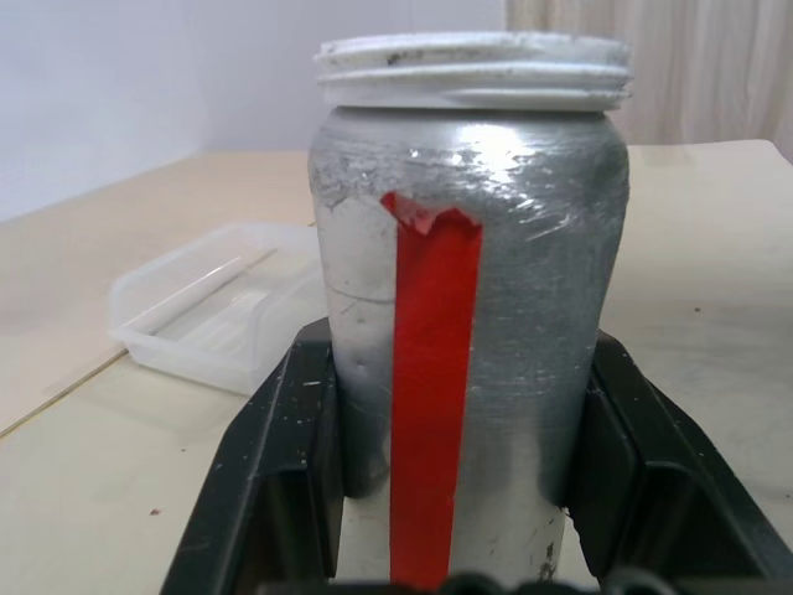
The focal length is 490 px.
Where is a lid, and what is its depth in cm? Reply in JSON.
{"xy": [464, 71], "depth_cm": 5.4}
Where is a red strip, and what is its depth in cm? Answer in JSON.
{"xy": [416, 498], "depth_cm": 6.6}
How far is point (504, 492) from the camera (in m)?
0.069
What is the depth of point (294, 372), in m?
0.072
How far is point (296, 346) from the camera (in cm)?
7.7
